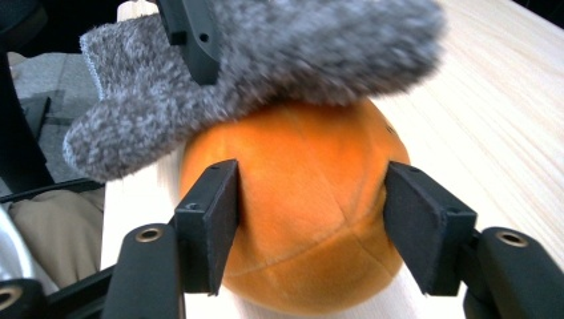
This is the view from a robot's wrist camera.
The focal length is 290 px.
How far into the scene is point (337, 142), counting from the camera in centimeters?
The camera is separated from point (337, 142) by 9.0 cm.
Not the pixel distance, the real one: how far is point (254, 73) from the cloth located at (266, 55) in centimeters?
Measured point to point, point (254, 73) and the cloth located at (266, 55) are 0.8 cm apart.
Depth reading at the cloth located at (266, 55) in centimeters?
From where the picture was taken, the cloth located at (266, 55) is about 8.3 cm away.
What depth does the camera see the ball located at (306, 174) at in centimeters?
The ball located at (306, 174) has a depth from the camera of 8.6 cm.
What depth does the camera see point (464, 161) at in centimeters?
Looking through the camera, point (464, 161) is about 25.1 cm away.
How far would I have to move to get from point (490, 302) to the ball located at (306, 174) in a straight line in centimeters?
The direct distance between point (490, 302) and the ball located at (306, 174) works out to 5.1 cm.
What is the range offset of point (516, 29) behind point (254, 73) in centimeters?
Along the optical axis, point (516, 29) is offset behind point (254, 73) by 32.3 cm.
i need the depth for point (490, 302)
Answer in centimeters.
The distance from the camera to point (490, 302) is 6.0 cm.
